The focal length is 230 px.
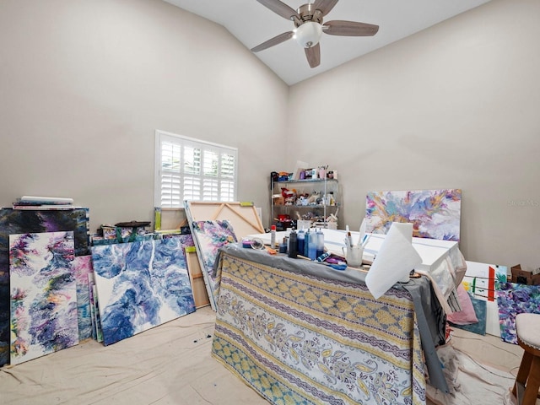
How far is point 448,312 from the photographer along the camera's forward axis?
1129 millimetres

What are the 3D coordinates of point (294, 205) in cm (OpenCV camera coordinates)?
(47, 6, 448)

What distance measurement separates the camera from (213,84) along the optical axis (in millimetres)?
3854

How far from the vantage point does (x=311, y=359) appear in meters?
1.37

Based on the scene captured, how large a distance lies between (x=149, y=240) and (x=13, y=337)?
4.34 ft

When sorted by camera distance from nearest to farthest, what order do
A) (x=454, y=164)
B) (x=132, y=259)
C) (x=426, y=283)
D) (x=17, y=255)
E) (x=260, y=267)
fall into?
(x=426, y=283)
(x=260, y=267)
(x=17, y=255)
(x=132, y=259)
(x=454, y=164)

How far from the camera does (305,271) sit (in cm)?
139

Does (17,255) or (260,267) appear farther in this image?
(17,255)

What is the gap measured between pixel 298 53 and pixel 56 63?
3.50 m

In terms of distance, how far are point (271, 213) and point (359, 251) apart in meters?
3.55

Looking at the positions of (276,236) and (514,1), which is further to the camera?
(514,1)

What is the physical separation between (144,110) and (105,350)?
279 centimetres

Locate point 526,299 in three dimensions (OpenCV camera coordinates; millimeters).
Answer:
(2508, 955, 2256)

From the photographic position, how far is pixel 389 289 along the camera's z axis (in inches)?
43.8

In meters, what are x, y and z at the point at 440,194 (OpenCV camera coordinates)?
(2.34, -0.11, 3.16)

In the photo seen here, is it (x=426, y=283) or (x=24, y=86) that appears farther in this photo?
(x=24, y=86)

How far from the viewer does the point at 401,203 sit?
347 cm

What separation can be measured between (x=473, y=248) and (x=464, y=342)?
4.28ft

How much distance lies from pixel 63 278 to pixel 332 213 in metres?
3.77

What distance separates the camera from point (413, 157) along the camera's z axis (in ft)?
11.4

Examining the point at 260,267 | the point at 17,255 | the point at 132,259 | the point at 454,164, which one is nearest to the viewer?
the point at 260,267

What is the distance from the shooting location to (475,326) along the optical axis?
97.0 inches

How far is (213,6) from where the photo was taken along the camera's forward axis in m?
3.46
